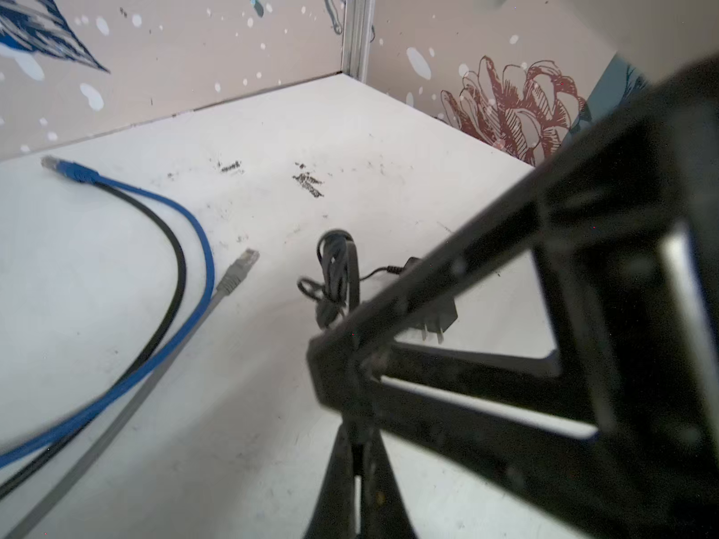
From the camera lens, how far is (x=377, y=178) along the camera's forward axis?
14.64 inches

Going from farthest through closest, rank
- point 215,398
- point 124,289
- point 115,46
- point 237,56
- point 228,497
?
point 237,56 > point 115,46 > point 124,289 > point 215,398 > point 228,497

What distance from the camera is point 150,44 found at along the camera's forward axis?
0.384 m

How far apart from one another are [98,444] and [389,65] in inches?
26.33

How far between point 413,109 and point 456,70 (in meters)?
0.098

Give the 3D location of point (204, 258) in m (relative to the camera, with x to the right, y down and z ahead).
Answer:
(-0.134, -0.009, 0.260)

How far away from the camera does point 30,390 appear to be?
0.594 ft

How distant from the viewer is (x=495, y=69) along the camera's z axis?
478 mm

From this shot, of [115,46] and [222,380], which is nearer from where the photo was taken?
[222,380]

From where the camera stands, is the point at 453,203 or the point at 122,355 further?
the point at 453,203

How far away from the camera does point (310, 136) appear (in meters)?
0.417

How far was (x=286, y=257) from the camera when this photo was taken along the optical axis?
0.273m

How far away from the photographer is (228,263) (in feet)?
0.857

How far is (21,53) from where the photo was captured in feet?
1.013

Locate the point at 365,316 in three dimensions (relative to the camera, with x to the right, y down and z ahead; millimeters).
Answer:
(1, 10, 69)

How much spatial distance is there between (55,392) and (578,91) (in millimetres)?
631

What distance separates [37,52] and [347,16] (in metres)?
0.473
